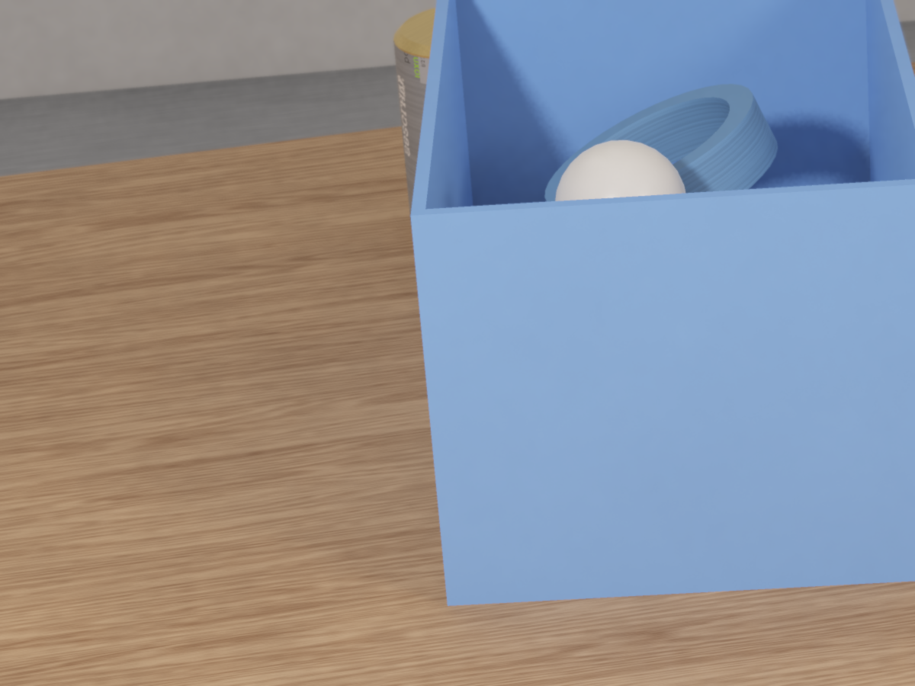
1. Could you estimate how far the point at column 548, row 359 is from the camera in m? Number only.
1.2
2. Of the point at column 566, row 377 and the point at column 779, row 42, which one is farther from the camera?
point at column 779, row 42
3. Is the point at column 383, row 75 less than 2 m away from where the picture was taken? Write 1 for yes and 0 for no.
0
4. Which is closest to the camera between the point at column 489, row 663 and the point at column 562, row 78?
point at column 489, row 663
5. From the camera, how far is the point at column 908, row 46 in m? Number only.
3.7
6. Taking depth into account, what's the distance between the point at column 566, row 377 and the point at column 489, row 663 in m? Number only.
0.1
